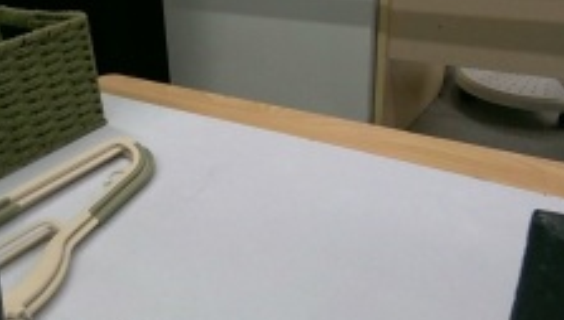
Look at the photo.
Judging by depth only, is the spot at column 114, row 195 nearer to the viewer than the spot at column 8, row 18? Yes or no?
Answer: yes
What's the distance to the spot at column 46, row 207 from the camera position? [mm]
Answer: approximately 447 mm
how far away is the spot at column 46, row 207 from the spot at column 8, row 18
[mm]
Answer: approximately 284 mm
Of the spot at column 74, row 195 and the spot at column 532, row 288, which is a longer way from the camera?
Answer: the spot at column 74, row 195
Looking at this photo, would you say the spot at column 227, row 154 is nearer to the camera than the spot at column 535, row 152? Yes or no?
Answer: yes
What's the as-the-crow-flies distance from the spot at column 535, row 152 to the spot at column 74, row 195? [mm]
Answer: approximately 1567 mm
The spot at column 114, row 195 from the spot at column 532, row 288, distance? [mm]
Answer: approximately 397 mm
